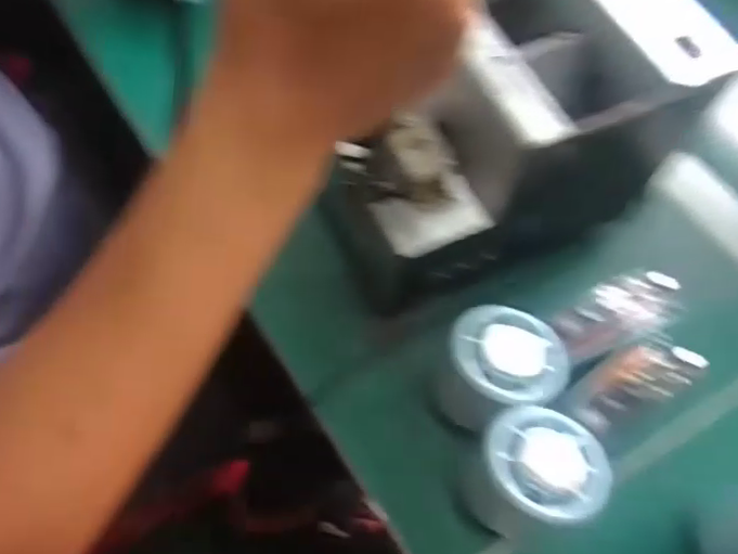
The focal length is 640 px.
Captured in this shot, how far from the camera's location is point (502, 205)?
1.186 feet

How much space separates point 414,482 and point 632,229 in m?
0.22

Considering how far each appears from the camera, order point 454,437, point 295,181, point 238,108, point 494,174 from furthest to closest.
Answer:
point 454,437, point 494,174, point 295,181, point 238,108

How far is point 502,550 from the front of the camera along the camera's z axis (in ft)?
1.20

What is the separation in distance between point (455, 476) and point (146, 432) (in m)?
0.19

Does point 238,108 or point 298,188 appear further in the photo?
point 298,188

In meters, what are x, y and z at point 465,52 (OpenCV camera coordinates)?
(0.046, -0.111, 0.339)

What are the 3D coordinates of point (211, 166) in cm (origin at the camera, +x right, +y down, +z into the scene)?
(-6.0, -4.2, 24.0)

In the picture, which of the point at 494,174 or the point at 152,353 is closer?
the point at 152,353

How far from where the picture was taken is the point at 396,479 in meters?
0.38

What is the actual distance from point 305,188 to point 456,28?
8.2 centimetres

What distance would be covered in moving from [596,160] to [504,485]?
20.4 cm

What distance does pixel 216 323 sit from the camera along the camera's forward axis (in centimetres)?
26.4

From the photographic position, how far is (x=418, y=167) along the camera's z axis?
36.7 cm

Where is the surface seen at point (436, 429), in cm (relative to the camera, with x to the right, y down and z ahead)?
(3.9, 9.3, 39.1)

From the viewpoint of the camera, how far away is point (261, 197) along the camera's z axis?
0.25 meters

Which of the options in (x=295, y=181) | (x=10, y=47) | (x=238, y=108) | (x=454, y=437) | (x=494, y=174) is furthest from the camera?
(x=10, y=47)

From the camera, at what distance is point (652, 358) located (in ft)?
1.30

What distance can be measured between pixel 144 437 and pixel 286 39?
175mm

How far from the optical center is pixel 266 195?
0.25 meters

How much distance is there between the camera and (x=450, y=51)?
25.4 cm
